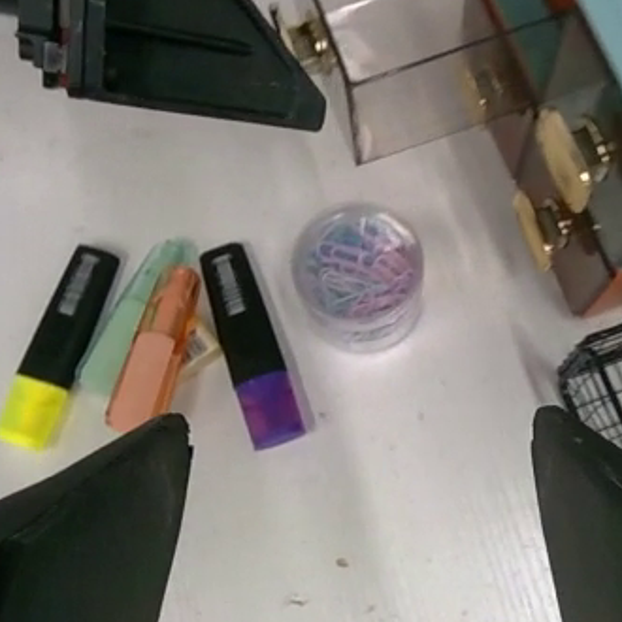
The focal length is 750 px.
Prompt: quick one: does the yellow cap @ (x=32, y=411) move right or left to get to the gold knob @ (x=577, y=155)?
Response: right

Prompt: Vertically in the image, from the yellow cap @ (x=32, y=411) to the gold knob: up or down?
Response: up

